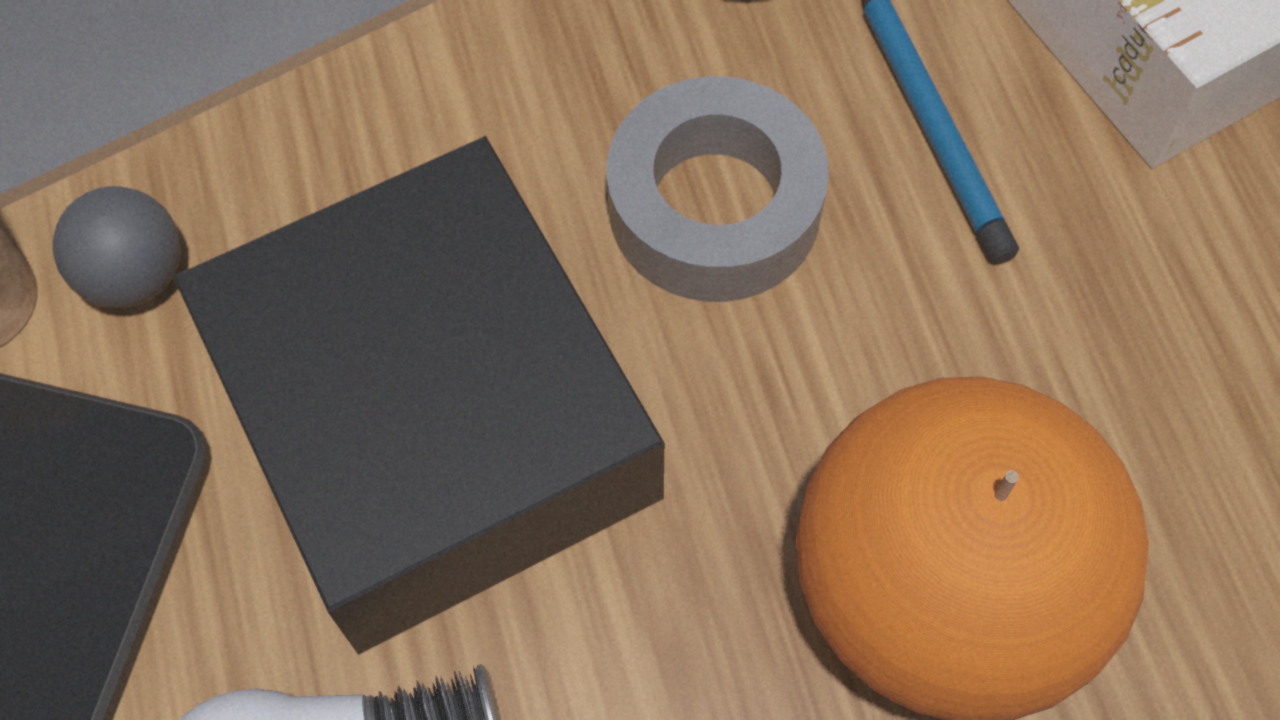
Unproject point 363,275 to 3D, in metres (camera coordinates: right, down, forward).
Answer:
(-0.063, -0.019, 0.354)

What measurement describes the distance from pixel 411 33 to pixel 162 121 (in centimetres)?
7.1

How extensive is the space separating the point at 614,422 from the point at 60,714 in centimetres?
13.8

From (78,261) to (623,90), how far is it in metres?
0.147

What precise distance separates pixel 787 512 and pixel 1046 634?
0.085 metres

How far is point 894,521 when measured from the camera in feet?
0.995

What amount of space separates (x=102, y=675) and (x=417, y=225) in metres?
0.123

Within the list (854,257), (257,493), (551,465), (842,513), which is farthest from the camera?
(854,257)

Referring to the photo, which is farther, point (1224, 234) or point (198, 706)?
point (1224, 234)

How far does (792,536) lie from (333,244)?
0.127 metres

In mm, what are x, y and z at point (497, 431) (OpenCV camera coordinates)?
(-31, 16, 338)

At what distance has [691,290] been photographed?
38.9cm

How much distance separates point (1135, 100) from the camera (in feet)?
1.308

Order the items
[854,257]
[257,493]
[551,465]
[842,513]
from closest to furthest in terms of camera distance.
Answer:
[842,513] → [551,465] → [257,493] → [854,257]

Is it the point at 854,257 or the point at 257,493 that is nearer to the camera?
the point at 257,493

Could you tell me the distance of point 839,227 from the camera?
1.317 ft

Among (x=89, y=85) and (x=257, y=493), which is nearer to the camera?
(x=257, y=493)

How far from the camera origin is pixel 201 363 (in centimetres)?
38.7

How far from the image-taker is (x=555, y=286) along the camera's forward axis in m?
0.352

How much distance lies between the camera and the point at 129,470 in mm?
366

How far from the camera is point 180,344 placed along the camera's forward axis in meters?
0.389

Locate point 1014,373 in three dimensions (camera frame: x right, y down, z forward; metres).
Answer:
(0.092, 0.003, 0.384)

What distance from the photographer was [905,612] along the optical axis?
30.1cm
